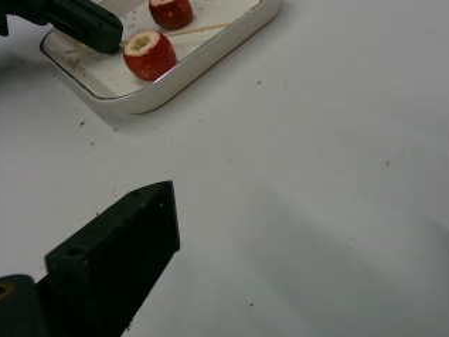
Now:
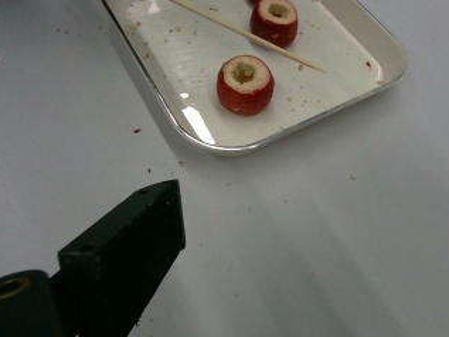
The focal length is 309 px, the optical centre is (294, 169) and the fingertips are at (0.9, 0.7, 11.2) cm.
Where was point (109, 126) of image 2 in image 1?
[62, 128]
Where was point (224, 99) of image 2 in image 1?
[133, 69]
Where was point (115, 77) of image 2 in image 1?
[61, 96]
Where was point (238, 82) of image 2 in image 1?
[136, 50]
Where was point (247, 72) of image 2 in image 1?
[144, 41]
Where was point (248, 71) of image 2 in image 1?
[144, 41]
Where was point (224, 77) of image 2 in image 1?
[125, 51]
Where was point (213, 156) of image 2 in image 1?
[139, 115]
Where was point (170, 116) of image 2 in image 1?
[88, 92]
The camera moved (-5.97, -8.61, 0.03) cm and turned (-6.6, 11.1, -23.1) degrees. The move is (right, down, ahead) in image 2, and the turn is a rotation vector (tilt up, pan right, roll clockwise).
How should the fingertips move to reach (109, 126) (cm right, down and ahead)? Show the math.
Same point in image 1: (62, 128)
Lens distortion: small
With the camera's turn undone = (62, 128) rotated by (6.6, -11.1, 23.1) degrees = (-7, -43)
Shift in y = -43 - 126 = -169 px
Pixels from centre = -43 - 169 = -212 px
Depth = (focal length * move down - pixels from centre * move ahead) / shift = (309 * (-8.61) - (-212) * 0.03) / (-169) = (-2660.49 - (-6.36)) / (-169) = -2654.13 / (-169) = 15.7 cm
Right of the camera = (x - centre x) * depth / focal length = (109 - 294) * 15.7 / 309 = -9.4 cm
Down from the camera = (y - centre y) * depth / focal length = (126 - 169) * 15.7 / 309 = -2.2 cm
Offset = (right, down, depth) - fingertips = (-9.4, -2.2, 15.7) - (0.9, 0.7, 11.2) = (-10.3, -2.9, 4.5) cm
Would closing now pinch that exact spot? no
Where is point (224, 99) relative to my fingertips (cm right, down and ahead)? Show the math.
Same point in image 1: (133, 69)
Lens distortion: small
With the camera's turn undone = (133, 69) rotated by (6.6, -11.1, 23.1) degrees = (109, -67)
Shift in y = -67 - 99 = -166 px
Pixels from centre = -67 - 169 = -236 px
Depth = (focal length * move down - pixels from centre * move ahead) / shift = (309 * (-8.61) - (-236) * 0.03) / (-166) = (-2660.49 - (-7.08)) / (-166) = -2653.41 / (-166) = 16.0 cm
Right of the camera = (x - centre x) * depth / focal length = (224 - 294) * 16.0 / 309 = -3.6 cm
Down from the camera = (y - centre y) * depth / focal length = (99 - 169) * 16.0 / 309 = -3.6 cm
Offset = (right, down, depth) - fingertips = (-3.6, -3.6, 16.0) - (0.9, 0.7, 11.2) = (-4.5, -4.3, 4.8) cm
Would closing now pinch that exact spot? no
